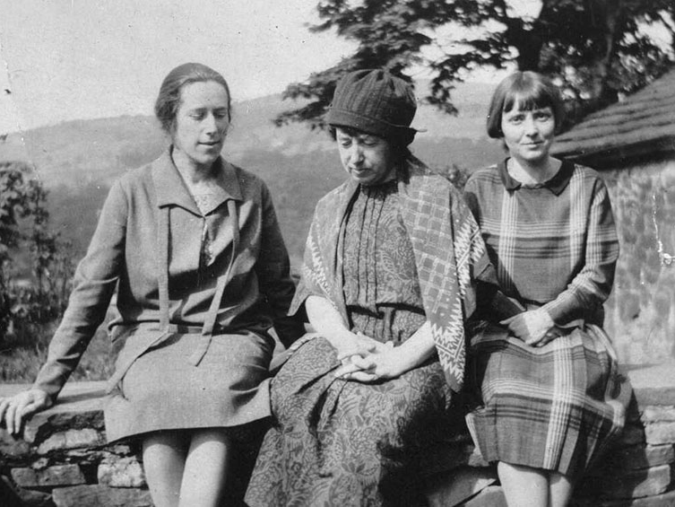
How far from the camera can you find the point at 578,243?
2.94 metres

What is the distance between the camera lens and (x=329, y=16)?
818 centimetres

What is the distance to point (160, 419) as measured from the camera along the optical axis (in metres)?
2.59

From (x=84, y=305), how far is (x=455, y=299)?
57.4 inches

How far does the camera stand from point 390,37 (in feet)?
27.8

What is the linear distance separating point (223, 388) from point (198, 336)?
32 cm

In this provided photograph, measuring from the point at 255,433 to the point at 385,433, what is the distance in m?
0.57

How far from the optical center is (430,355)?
2668 millimetres

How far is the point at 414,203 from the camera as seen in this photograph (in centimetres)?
282

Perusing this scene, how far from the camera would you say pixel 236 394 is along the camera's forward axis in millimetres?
2654

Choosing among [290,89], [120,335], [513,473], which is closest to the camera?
[513,473]

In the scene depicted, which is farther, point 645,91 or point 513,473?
point 645,91

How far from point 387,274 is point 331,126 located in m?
0.62

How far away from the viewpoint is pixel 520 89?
2930mm

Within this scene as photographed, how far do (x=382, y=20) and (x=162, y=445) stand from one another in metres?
6.92

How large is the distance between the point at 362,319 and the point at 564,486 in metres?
0.95

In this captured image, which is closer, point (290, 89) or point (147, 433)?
point (147, 433)

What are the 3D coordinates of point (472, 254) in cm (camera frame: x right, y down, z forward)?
(52, 0, 277)

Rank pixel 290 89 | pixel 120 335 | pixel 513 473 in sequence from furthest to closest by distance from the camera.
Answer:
pixel 290 89 → pixel 120 335 → pixel 513 473

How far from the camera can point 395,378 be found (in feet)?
8.53

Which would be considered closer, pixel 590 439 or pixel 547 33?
pixel 590 439

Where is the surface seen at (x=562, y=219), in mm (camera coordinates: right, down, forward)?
(927, -140, 2971)

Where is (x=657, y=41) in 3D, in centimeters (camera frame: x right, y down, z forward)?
(405, -267, 911)
